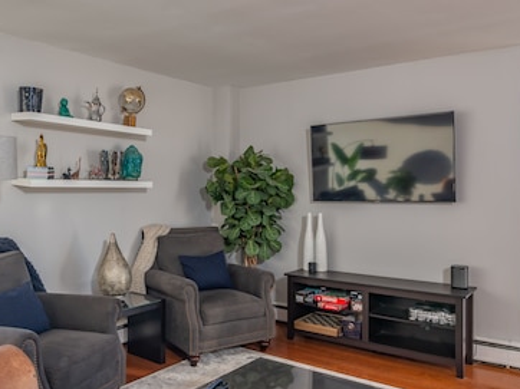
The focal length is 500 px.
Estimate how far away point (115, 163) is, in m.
4.23
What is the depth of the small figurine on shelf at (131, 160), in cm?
426.6
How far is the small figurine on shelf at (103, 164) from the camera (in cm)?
414.5
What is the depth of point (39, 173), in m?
3.63
